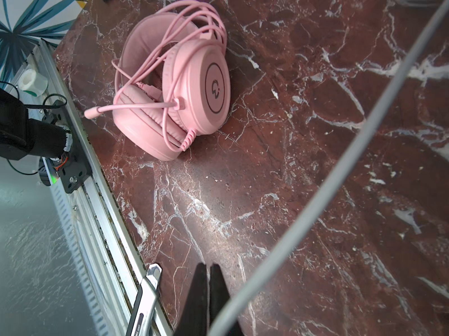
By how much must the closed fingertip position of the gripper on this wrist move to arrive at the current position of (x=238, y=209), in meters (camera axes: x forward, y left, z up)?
(0.158, -0.028, -0.003)

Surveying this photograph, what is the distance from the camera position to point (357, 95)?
0.737 feet

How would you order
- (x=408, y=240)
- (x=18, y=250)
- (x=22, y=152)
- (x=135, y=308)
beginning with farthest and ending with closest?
(x=18, y=250), (x=22, y=152), (x=135, y=308), (x=408, y=240)

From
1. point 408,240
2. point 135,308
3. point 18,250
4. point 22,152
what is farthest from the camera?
point 18,250

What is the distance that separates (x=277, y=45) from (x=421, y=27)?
140 mm

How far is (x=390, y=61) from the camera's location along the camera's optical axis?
21.8 centimetres

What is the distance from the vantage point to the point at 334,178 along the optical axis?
0.221m

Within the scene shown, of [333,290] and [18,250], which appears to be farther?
[18,250]

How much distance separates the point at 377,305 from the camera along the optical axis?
0.667ft

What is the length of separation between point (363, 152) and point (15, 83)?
0.801 metres

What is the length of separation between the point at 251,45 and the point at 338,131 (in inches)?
6.18

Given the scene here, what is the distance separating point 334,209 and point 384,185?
5.1cm

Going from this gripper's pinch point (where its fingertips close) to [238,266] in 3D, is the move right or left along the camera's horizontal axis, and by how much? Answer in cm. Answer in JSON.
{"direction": "right", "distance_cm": 2.8}

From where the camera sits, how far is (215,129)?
0.233 metres

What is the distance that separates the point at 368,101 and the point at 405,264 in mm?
156

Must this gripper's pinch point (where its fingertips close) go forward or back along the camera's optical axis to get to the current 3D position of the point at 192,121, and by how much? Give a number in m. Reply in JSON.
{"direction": "forward", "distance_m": 0.107}

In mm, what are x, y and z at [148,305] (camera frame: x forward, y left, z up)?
(263, 108, -183)

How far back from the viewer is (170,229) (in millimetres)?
280

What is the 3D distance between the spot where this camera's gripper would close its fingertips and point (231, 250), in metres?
0.165

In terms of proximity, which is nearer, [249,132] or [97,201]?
[249,132]

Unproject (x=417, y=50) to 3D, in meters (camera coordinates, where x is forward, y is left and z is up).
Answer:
(0.212, -0.195, 0.113)

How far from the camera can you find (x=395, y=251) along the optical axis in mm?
203

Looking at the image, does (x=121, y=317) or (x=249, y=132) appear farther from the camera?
(x=121, y=317)

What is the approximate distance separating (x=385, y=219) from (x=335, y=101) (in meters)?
0.126

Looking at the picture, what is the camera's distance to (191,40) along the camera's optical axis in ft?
0.631

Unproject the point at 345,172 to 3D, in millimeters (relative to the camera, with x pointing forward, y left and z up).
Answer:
(220, -130, -4)

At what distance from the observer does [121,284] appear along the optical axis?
29.9 centimetres
